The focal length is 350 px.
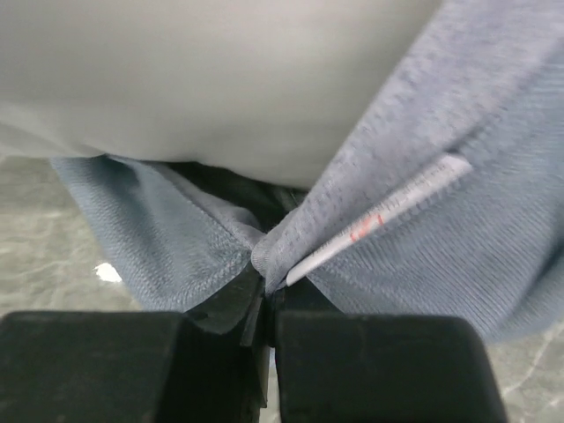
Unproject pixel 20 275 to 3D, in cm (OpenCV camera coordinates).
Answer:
(-23.3, 5.7, 29.6)

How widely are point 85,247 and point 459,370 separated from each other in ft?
1.05

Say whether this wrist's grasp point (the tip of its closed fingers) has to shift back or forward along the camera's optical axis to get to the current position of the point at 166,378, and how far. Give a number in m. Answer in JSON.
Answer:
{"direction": "back", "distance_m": 0.118}

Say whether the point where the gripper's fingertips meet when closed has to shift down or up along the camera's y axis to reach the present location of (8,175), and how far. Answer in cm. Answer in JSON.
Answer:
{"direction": "up", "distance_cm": 4.7}

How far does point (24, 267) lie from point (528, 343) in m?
0.42

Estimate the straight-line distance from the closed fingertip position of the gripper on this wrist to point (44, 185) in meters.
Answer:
0.25

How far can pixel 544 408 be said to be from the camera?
0.27m

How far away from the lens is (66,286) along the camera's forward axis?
29.4 cm

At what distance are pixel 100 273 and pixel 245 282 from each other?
242 mm

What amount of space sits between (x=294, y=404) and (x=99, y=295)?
314 millimetres

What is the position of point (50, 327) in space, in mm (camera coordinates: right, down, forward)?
(-23, 11, 33)

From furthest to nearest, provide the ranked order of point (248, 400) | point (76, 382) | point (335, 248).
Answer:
point (335, 248), point (248, 400), point (76, 382)

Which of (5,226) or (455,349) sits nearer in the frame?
(455,349)

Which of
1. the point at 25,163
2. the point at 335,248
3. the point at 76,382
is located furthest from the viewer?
the point at 25,163

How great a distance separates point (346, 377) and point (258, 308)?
52 mm

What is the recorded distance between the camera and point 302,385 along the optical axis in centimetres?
3.0

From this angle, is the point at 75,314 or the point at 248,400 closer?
the point at 75,314

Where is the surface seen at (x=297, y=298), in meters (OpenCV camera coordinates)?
(0.002, 0.022, 0.088)

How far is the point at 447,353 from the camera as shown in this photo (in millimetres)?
31

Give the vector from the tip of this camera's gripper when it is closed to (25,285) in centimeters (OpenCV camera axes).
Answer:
(-22.3, 4.7, 14.7)

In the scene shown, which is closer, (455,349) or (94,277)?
(455,349)

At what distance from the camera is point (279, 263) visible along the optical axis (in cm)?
11.2

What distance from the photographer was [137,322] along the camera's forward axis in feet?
0.11

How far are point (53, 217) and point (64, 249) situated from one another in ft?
0.10

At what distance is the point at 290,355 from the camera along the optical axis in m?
0.03

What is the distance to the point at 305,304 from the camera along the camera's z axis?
0.08 meters

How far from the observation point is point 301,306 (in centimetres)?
8.2
